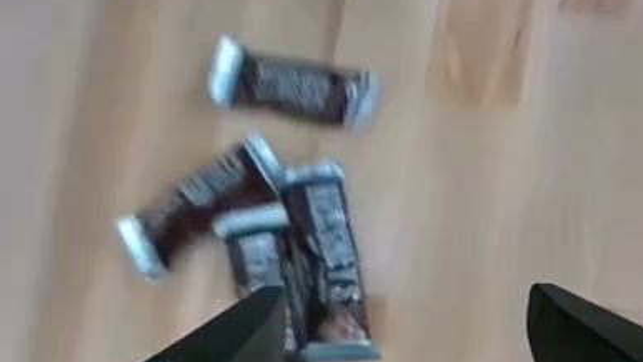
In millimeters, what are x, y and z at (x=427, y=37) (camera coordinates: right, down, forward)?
(50, -66, 253)

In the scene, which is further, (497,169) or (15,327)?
(15,327)

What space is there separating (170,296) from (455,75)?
163mm

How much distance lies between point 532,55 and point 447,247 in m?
0.096

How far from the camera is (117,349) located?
9.73 inches

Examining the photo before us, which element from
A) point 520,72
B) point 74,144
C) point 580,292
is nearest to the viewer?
point 580,292

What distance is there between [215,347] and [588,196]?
200 millimetres

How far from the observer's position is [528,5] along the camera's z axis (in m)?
0.248

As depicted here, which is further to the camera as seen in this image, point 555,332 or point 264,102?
point 264,102

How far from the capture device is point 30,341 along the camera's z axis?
254 mm

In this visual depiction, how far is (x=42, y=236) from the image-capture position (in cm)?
26.4

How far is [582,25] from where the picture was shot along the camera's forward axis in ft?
0.795

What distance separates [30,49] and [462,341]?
250 mm

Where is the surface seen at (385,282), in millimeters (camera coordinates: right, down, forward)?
(28, 45, 234)

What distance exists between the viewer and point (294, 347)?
0.736ft

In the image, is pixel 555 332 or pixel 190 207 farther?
pixel 190 207

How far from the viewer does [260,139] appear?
9.98 inches

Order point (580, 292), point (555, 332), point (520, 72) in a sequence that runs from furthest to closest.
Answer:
point (520, 72) > point (580, 292) > point (555, 332)

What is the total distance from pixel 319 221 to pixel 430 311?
62mm

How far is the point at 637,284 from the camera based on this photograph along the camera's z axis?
216 millimetres

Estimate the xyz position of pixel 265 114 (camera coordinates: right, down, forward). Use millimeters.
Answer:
(-25, -30, 258)

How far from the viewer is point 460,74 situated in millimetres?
247
